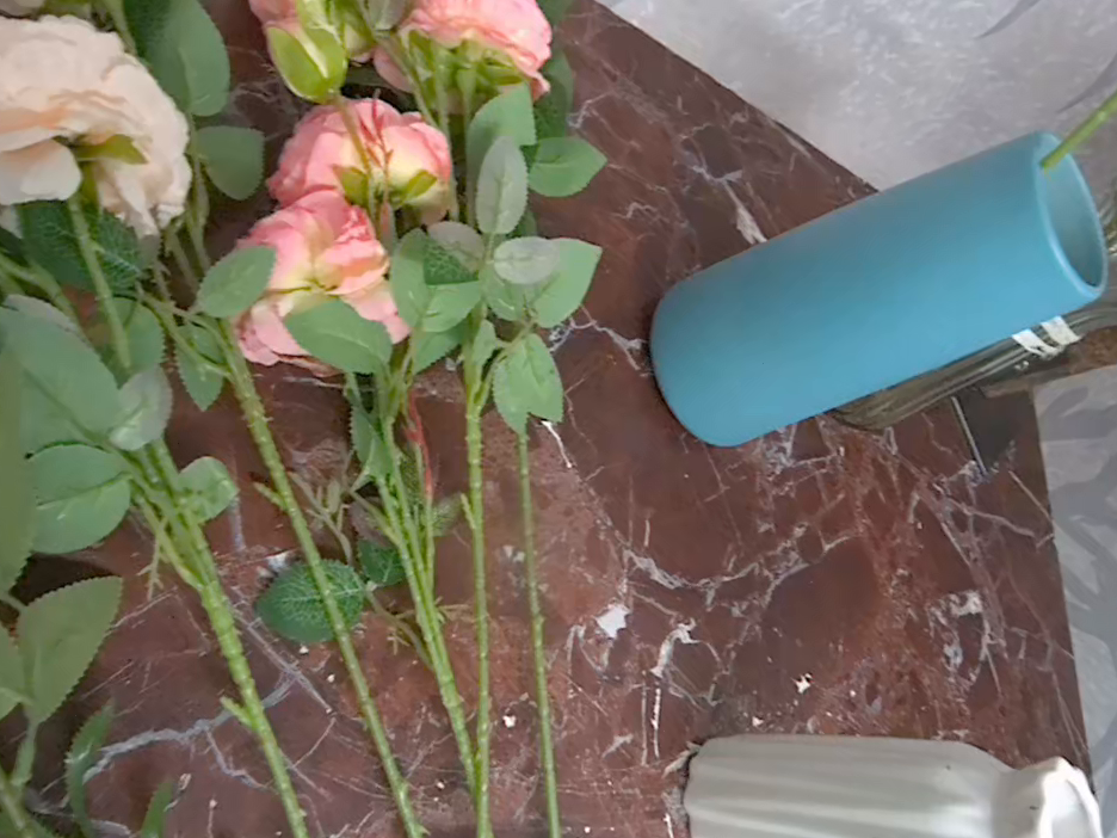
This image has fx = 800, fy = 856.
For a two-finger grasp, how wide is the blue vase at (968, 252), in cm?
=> 8.3cm
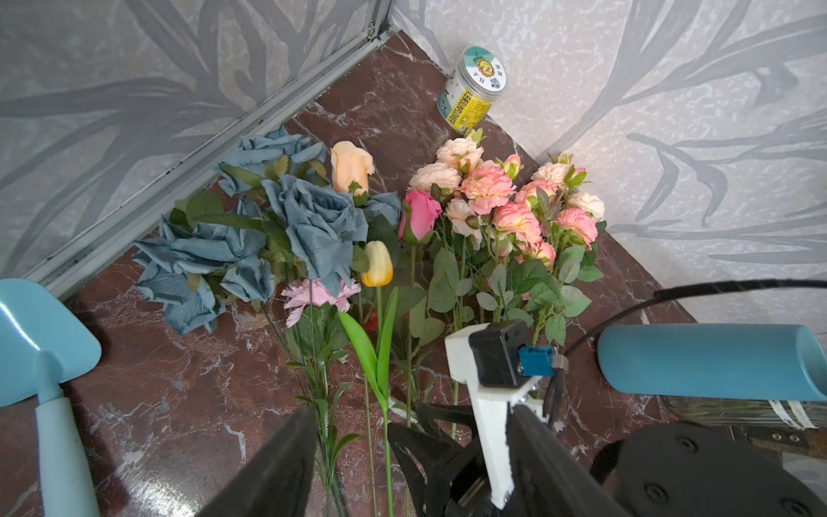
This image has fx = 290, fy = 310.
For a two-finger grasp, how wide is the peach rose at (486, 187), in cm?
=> 5.6cm
